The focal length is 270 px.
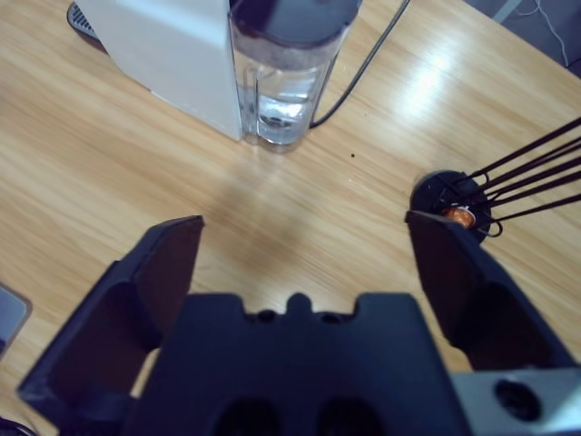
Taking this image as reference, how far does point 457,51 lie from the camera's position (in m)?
0.409

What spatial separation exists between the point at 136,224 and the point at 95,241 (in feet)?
0.147

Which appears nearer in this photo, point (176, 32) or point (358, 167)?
point (176, 32)

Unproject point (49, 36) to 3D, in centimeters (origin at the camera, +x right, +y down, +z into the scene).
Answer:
(-31.9, -25.0, 32.7)

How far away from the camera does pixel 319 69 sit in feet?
0.692

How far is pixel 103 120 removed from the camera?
0.318 meters

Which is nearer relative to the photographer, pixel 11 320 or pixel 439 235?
pixel 439 235

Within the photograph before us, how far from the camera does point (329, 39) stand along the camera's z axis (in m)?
0.183

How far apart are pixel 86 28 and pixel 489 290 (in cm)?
46.7

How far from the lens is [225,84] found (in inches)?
9.32

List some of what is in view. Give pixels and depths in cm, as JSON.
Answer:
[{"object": "rack", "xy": [453, 203], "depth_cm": 34.1}, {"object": "tank", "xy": [286, 72], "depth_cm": 20.5}]

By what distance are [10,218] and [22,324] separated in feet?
0.379

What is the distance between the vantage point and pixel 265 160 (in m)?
0.337

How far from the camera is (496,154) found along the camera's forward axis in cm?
38.4

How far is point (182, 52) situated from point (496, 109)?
1.418 ft

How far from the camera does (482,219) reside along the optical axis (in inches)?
13.69

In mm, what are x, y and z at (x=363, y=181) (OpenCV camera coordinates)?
(85, -65, 350)

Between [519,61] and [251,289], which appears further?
[519,61]
